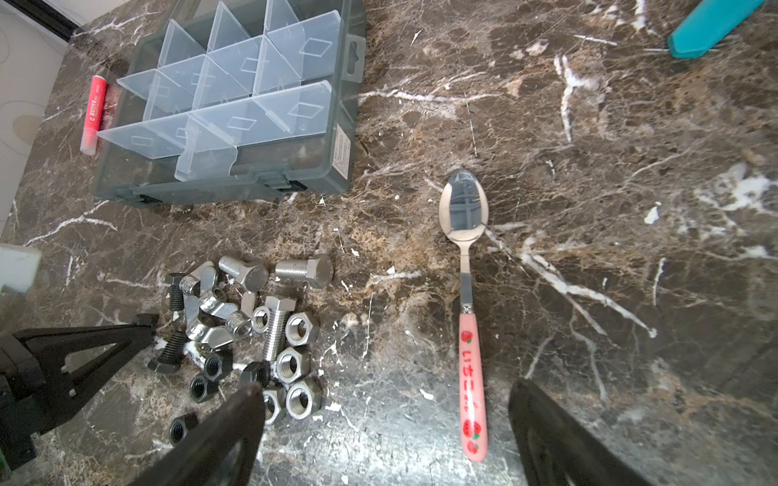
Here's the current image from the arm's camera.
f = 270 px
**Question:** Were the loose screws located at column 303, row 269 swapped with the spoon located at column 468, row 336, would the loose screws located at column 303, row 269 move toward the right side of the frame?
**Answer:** yes

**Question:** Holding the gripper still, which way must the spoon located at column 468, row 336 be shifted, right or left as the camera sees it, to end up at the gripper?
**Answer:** left

